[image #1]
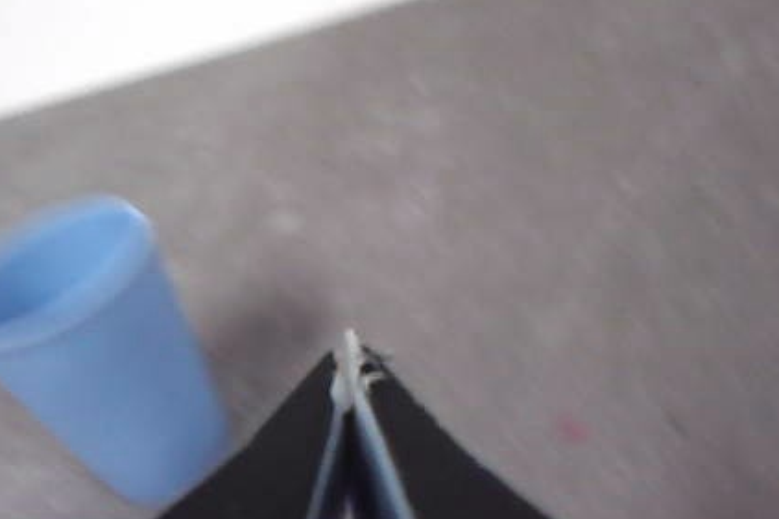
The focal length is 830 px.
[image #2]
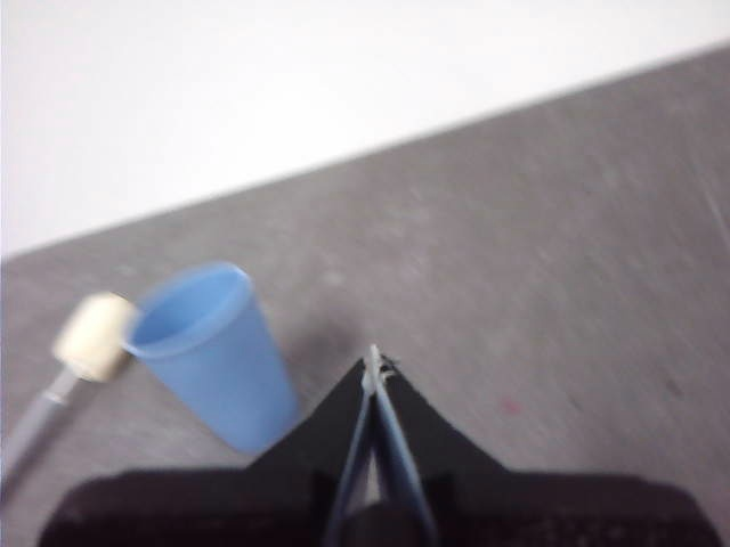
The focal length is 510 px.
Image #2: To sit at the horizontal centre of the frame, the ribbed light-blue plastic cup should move right.
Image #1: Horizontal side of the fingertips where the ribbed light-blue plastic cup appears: left
